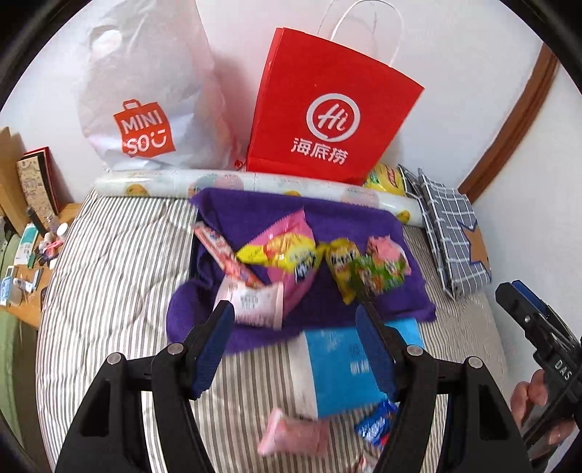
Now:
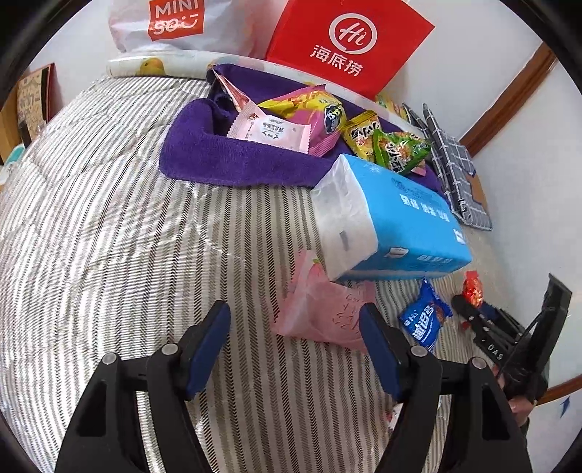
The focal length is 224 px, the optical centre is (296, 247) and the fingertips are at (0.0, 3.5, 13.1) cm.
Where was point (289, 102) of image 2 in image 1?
[264, 253]
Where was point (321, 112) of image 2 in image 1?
[291, 272]
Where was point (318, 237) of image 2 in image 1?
[292, 386]
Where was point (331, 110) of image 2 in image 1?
[303, 263]
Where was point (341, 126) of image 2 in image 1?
[318, 259]
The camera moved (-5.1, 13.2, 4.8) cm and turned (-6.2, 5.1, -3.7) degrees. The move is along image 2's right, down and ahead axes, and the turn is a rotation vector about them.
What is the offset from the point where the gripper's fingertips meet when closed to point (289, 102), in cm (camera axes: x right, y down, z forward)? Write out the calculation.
In image 1: (264, 253)
Lens distortion: too large to triangulate
Depth ≈ 20.1 cm
Right of the camera ≈ -0.7 cm
Down from the camera ≈ -15.5 cm
From the fingertips = (right, down, depth) - fingertips = (-0.7, -15.5, 20.1) - (0.0, 3.5, 13.1) = (-0.7, -19.0, 7.0) cm
Would closing now pinch that exact spot? no
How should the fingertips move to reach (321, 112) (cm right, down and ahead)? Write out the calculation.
In image 1: (291, 272)
Lens distortion: too large to triangulate
Depth ≈ 18.9 cm
Right of the camera ≈ 2.5 cm
Down from the camera ≈ -13.3 cm
From the fingertips = (right, down, depth) - fingertips = (2.5, -13.3, 18.9) - (0.0, 3.5, 13.1) = (2.5, -16.8, 5.8) cm
Would closing now pinch that exact spot? no
